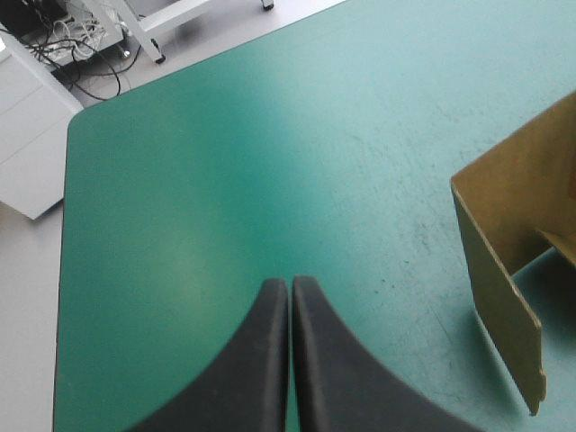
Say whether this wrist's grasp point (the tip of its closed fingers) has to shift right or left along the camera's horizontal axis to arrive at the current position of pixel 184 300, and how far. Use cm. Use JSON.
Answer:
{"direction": "left", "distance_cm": 11.3}

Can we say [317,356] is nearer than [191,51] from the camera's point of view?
Yes

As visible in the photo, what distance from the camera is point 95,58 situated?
7.022 ft

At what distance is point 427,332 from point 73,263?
427 millimetres

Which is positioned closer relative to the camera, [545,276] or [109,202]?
[545,276]

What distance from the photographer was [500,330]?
340 mm

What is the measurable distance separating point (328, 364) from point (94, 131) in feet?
2.223

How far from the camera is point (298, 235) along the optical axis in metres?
0.492

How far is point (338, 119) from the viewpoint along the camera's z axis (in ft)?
1.815

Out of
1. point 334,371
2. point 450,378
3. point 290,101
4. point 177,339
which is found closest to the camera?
point 334,371

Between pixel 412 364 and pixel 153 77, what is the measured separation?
6.262 feet

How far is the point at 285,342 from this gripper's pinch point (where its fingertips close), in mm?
20

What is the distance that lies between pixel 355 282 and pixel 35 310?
150.6cm

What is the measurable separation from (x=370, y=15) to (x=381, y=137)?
0.684ft

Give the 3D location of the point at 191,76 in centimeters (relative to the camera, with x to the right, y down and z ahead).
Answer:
(-14.0, -17.8, 67.2)

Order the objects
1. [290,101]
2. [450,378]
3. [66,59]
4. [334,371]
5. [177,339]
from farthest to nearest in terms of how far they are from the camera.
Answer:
[66,59]
[290,101]
[177,339]
[450,378]
[334,371]

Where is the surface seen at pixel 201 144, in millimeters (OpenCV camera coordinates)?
(-112, -67, 600)

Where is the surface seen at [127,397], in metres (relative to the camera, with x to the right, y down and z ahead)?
(-0.161, 0.209, 0.461)

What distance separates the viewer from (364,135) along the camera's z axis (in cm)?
53.1

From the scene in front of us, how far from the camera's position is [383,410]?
62 millimetres

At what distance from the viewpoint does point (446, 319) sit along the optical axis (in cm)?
40.7

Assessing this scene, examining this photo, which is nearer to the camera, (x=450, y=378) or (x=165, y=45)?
(x=450, y=378)

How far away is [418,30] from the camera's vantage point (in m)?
0.586

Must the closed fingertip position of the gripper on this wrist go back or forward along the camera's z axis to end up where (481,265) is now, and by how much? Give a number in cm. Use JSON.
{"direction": "forward", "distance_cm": 19.5}

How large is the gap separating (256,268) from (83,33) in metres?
1.916

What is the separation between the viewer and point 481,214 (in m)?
0.336

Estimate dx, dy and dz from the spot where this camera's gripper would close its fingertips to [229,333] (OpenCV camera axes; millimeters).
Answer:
(-59, 113, 341)
